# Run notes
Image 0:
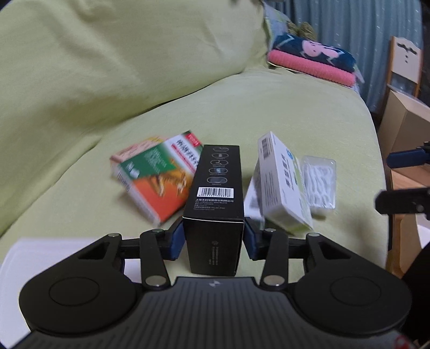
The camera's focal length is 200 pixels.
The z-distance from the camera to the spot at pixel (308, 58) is 90 centimetres.
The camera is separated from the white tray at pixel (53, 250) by 19 centimetres.
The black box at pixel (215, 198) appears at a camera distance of 14 centimetres.
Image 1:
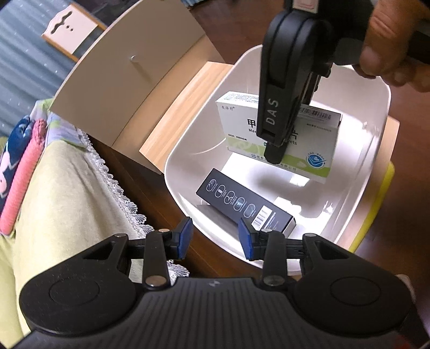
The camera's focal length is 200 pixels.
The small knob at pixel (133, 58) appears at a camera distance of 39 centimetres.
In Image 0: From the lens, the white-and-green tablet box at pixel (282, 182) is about 20 centimetres away.
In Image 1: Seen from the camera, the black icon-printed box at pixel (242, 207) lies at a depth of 23 centimetres.
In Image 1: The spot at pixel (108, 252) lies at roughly 8 centimetres from the camera.
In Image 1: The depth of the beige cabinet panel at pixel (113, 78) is 38 centimetres.
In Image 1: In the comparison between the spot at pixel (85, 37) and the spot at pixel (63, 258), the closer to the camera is the spot at pixel (63, 258).
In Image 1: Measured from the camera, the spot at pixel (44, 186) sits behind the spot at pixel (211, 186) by 7 centimetres.
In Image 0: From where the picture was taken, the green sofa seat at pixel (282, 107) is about 50 centimetres away.
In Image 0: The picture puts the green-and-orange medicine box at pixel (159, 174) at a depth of 25 centimetres.
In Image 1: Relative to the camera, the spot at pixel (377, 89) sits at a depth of 20 centimetres.
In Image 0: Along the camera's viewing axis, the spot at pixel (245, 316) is 5 centimetres out.
